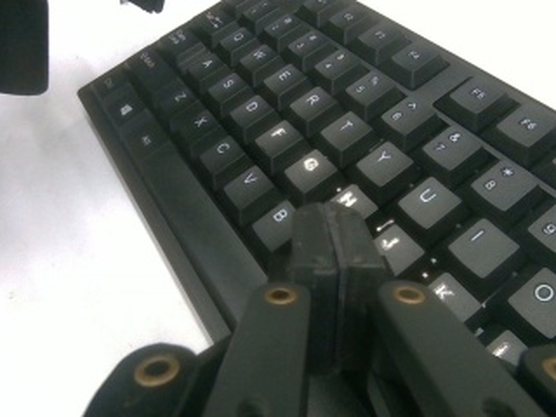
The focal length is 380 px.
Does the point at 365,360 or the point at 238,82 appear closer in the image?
the point at 365,360

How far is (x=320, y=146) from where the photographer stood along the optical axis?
0.434 feet

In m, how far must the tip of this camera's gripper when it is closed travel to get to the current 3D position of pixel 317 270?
0.041

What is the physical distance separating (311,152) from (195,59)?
8.0 cm

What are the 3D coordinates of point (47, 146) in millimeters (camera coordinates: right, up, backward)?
(-114, 31, -190)

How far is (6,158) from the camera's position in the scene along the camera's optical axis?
0.192 meters

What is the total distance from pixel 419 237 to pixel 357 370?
4.6cm

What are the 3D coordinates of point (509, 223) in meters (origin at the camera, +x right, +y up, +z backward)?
(0.064, -0.004, -0.102)

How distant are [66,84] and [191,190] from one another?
0.135 meters

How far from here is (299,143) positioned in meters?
0.131

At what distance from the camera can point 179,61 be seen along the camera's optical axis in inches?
6.77

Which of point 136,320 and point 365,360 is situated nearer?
point 365,360

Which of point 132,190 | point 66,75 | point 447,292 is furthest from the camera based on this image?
point 66,75

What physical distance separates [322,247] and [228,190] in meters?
0.058

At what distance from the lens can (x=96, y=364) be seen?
12.8 cm

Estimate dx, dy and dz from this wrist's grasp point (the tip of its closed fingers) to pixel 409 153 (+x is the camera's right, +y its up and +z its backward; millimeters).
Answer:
(31, 25, -11)

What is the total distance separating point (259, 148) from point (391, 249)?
0.192 ft

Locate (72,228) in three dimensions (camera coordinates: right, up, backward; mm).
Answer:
(-86, -8, -160)

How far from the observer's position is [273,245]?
4.47 inches

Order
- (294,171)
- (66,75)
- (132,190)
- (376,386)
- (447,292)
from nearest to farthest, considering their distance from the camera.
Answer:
(376,386) → (447,292) → (294,171) → (132,190) → (66,75)

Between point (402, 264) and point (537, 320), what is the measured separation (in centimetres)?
3.3

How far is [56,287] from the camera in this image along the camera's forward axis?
0.481ft

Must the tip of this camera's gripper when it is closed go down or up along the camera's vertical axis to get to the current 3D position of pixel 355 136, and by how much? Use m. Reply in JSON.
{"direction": "up", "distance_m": 0.031}

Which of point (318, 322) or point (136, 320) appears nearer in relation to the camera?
point (318, 322)

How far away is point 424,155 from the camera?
11.7cm

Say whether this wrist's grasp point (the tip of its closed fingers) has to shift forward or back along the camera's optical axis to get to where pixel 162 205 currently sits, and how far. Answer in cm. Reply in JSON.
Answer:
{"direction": "forward", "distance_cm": 2.3}

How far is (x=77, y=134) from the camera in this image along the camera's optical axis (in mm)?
190
